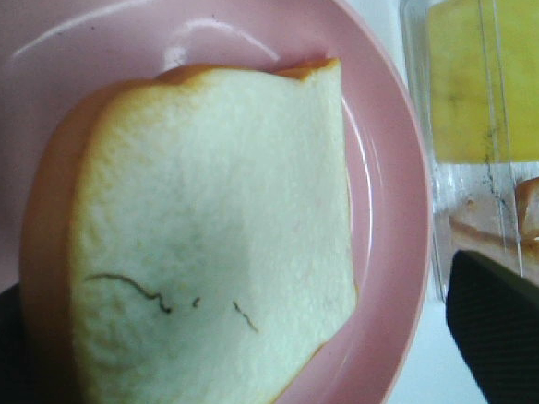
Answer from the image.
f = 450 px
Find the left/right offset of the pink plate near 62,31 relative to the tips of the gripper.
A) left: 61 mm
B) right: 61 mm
A
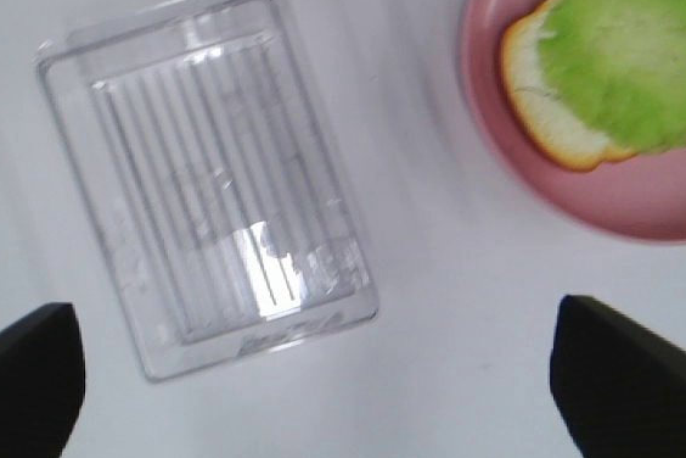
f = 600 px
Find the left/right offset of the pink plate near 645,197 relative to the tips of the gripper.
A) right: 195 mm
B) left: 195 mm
A
